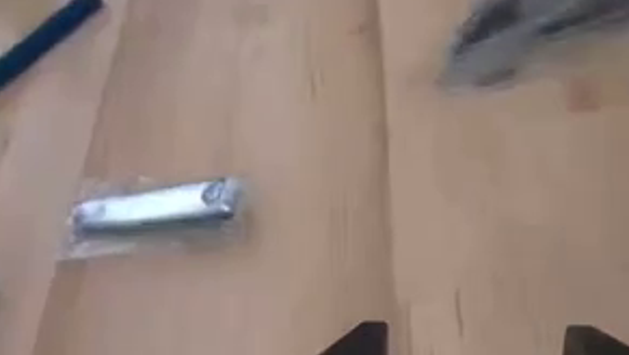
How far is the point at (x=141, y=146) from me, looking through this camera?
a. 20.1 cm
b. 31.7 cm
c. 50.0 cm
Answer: b.
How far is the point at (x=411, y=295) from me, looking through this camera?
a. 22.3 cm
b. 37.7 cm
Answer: a.
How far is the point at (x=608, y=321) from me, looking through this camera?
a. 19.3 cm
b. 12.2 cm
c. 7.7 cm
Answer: a.
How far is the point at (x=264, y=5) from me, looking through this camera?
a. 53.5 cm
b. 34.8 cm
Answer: b.
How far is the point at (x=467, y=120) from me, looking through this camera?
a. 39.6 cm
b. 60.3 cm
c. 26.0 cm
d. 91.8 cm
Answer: c.
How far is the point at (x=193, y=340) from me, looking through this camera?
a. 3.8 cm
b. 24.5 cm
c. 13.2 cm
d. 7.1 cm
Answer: b.
